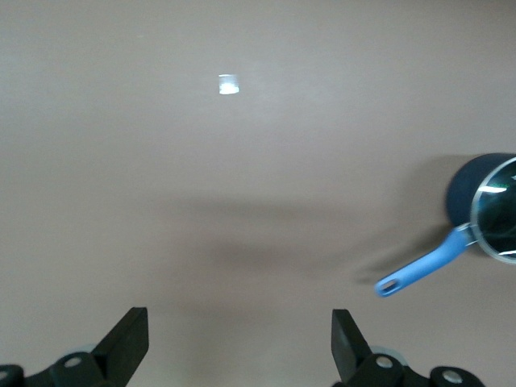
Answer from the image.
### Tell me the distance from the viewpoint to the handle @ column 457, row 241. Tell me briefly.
Approximately 0.466 m.

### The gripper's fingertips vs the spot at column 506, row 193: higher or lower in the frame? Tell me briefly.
The gripper's fingertips are lower in the frame.

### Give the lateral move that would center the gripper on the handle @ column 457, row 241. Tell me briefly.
My estimate is 0.306 m right.

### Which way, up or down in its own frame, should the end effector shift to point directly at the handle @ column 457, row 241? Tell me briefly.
It's down in the gripper's frame.

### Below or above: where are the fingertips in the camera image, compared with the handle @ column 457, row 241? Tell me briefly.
In the camera image, the fingertips are below the handle @ column 457, row 241.

